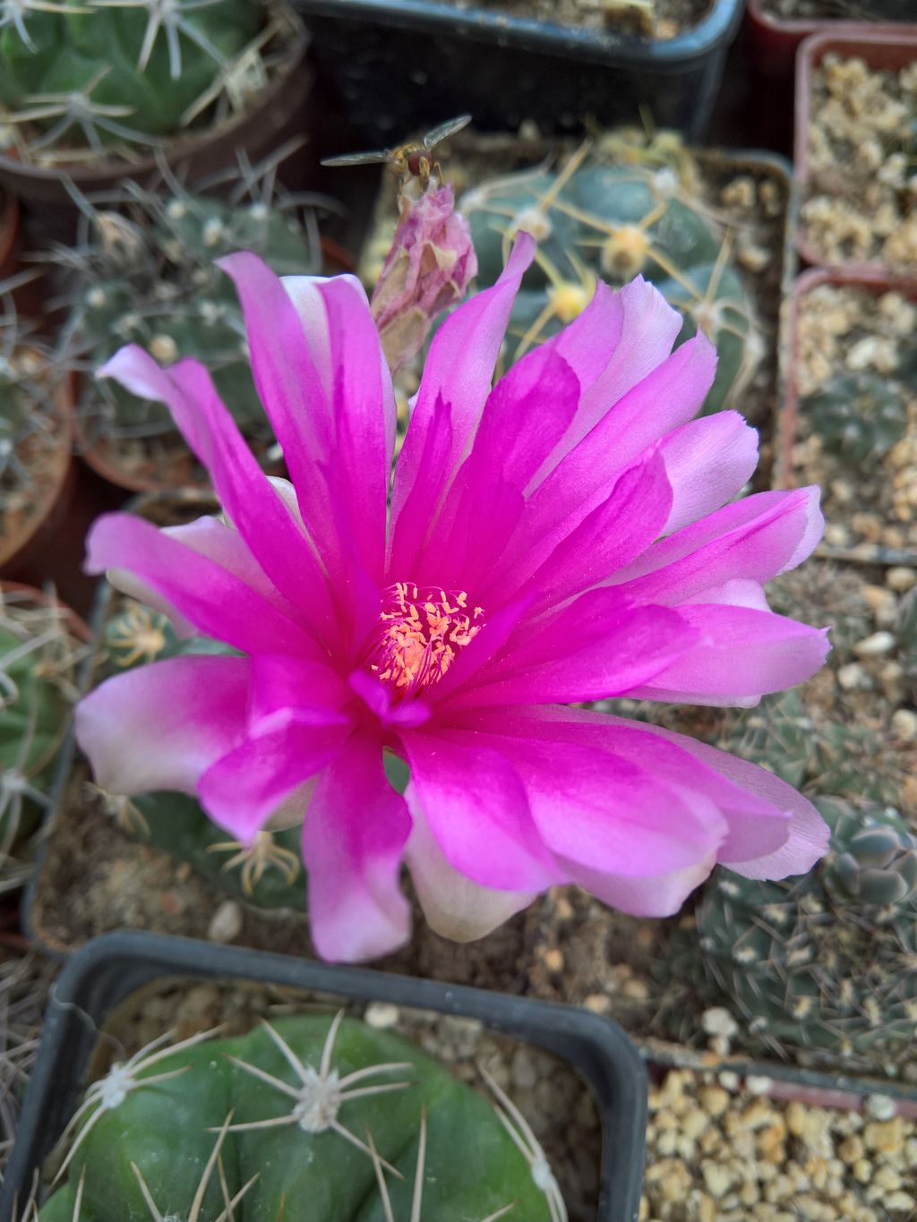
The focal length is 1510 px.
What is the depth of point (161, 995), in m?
0.198
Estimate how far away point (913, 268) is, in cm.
25.3
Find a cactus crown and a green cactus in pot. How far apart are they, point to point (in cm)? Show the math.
Cactus crown: pixel (179, 286), depth ≈ 23.4 cm
Green cactus in pot: pixel (615, 253), depth ≈ 21.5 cm
Gap in the image plane ≈ 6.6 cm
Depth gap = 23.4 - 21.5 = 1.9 cm
Straight-line distance = √(gap in the image plane² + depth gap²) = √(6.6² + 1.9²) = 6.9 cm
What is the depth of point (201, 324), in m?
0.229
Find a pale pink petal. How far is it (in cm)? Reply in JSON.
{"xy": [461, 397], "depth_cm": 15.2}
